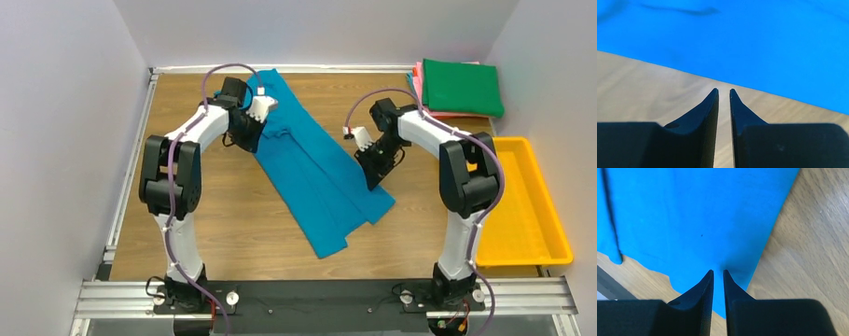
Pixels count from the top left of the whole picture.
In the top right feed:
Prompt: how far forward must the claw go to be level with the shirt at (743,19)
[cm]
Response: 5.7

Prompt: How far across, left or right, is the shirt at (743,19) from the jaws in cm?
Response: right: 1.7

